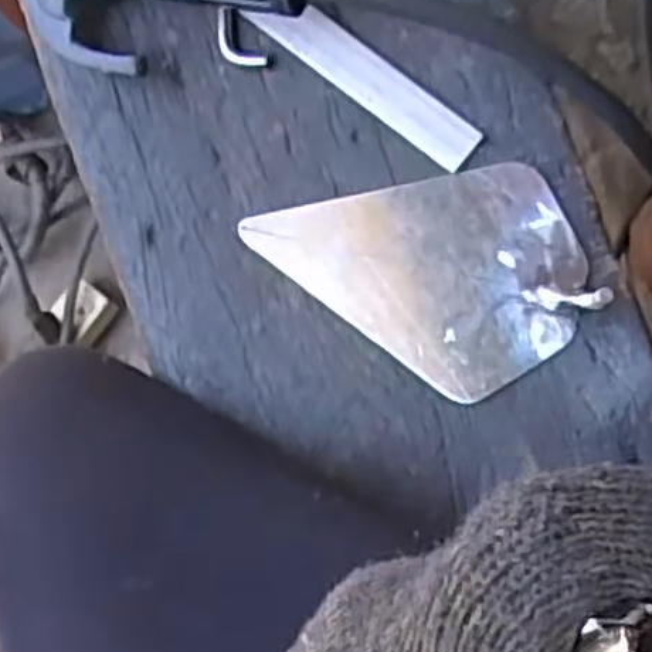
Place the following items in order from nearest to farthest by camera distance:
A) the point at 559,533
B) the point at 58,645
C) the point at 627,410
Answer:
the point at 559,533, the point at 58,645, the point at 627,410

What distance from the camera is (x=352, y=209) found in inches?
20.25

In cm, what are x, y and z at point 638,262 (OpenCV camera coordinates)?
(25.4, -5.1, 78.6)

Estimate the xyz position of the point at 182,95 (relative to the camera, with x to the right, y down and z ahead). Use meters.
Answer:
(-0.076, -0.122, 0.545)

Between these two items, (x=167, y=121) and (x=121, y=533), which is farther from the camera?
(x=167, y=121)

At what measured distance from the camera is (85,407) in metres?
0.482

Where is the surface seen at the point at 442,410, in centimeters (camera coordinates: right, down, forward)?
(6.1, 4.4, 50.2)

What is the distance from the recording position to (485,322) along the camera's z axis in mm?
499

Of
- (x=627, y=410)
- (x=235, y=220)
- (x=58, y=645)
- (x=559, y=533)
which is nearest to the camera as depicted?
(x=559, y=533)

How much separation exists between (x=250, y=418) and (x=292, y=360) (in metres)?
0.038

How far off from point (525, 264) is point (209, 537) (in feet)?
0.680

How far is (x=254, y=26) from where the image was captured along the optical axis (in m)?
0.539

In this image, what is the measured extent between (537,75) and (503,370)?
0.507 feet

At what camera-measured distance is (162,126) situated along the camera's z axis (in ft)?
1.788

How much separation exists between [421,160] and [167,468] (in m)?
0.202

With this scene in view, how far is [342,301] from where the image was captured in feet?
1.693

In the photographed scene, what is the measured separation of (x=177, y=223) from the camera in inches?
21.18

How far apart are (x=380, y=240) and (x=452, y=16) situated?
117 millimetres

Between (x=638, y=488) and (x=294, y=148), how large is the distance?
394 millimetres

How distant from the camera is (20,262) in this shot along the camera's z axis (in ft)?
2.968

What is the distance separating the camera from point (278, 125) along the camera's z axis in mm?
535

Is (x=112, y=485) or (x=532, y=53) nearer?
(x=112, y=485)

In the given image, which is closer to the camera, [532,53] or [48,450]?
[48,450]
